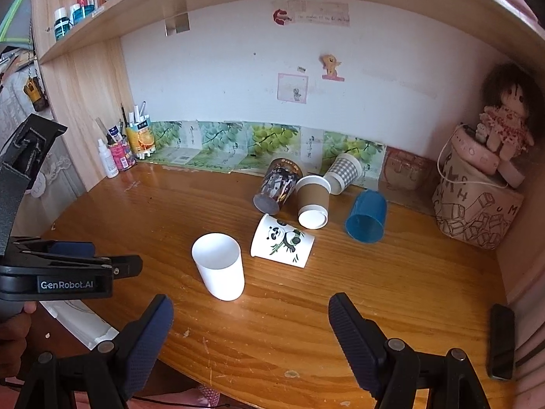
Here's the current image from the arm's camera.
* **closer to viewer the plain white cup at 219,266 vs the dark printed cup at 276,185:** The plain white cup.
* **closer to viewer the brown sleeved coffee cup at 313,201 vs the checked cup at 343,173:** The brown sleeved coffee cup.
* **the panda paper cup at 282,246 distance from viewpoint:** 35 cm.
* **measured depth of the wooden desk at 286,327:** 31 cm.
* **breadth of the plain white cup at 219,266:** 6 cm.
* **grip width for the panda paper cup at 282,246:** 6 cm.
